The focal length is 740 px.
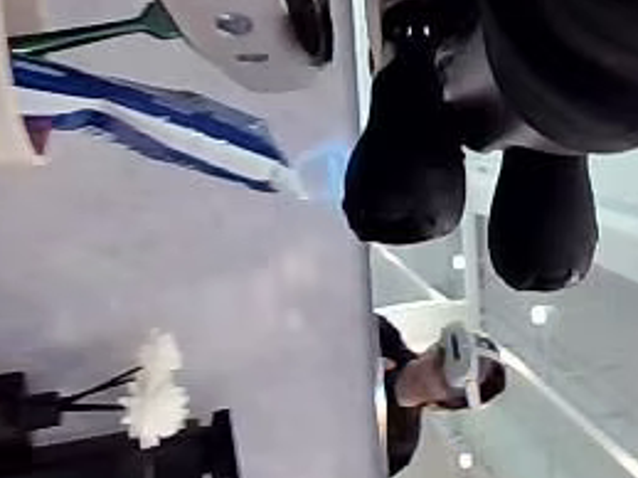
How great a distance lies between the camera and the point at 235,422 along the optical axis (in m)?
0.712

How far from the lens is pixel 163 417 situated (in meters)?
0.631

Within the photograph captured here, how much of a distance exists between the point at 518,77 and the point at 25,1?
0.203 metres

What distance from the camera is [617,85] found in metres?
0.070

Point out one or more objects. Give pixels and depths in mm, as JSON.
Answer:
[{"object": "blue-white tube", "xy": [158, 126], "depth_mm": 261}]

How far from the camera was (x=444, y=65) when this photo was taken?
0.112m

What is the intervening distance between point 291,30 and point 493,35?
49 millimetres

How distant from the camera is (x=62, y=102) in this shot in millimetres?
238

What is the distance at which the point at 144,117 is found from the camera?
0.254 meters

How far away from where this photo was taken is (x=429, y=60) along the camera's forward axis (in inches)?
4.49

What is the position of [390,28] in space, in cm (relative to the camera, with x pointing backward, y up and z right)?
(-12.4, 3.5, 1.1)

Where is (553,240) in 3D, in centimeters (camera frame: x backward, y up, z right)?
(-11.8, -0.1, 3.7)

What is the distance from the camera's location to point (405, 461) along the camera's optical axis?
2.524ft
